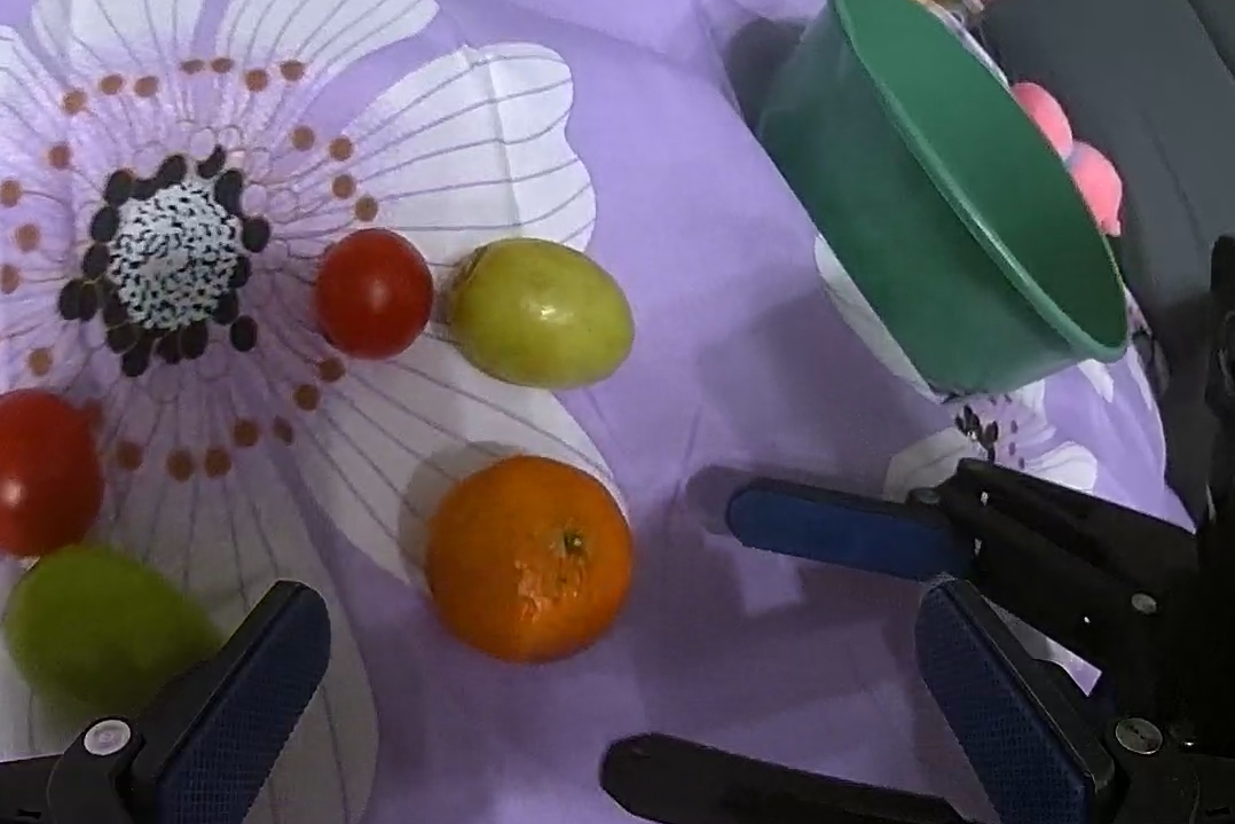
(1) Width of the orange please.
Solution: 4.2 cm
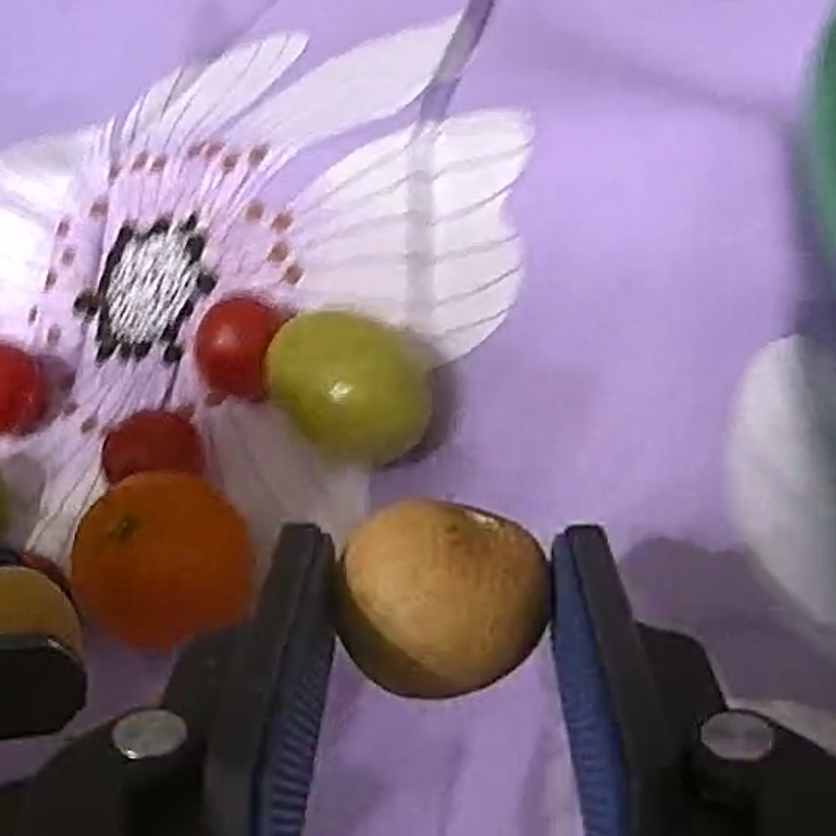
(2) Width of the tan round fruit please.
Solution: 2.4 cm
